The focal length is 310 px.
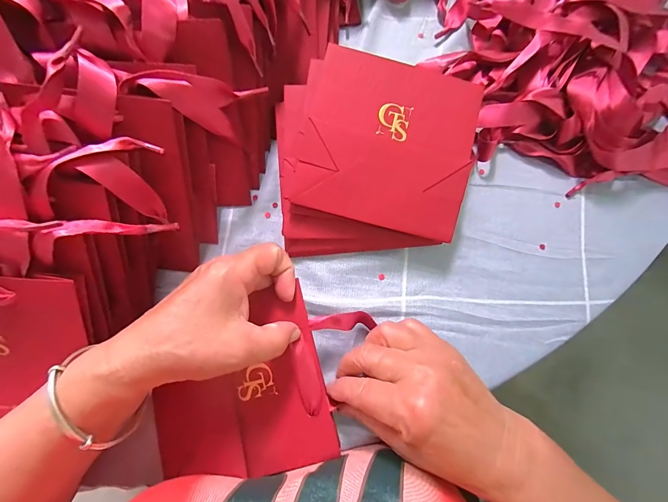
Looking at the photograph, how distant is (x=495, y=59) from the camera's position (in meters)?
0.311

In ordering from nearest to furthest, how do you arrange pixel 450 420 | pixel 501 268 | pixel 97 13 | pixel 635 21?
pixel 450 420, pixel 97 13, pixel 501 268, pixel 635 21

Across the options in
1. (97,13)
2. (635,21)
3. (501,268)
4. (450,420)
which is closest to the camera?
(450,420)

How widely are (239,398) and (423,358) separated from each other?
0.465ft

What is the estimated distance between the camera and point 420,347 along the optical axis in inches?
8.55

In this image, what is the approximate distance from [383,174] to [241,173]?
0.408 feet

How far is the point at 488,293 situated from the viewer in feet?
0.923

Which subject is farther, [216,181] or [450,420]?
[216,181]

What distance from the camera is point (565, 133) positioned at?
302 millimetres

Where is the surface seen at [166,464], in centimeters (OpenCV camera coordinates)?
(-12.7, 16.1, 23.6)

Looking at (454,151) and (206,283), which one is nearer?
(206,283)

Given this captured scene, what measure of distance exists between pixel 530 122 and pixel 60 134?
1.266 feet

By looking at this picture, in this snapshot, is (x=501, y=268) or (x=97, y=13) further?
(x=501, y=268)

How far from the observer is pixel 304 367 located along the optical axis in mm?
232

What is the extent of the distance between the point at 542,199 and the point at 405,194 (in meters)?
0.150

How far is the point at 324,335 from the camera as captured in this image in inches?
10.54

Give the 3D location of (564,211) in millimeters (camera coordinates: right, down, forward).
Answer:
(223, -38, 301)

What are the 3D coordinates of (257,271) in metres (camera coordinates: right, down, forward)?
(-0.052, 0.014, 0.213)

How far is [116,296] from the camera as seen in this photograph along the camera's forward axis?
0.234 metres

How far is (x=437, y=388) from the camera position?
192 millimetres

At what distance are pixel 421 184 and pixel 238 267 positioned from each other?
16.0cm

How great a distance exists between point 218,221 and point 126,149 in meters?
0.093

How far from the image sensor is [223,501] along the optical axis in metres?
0.191
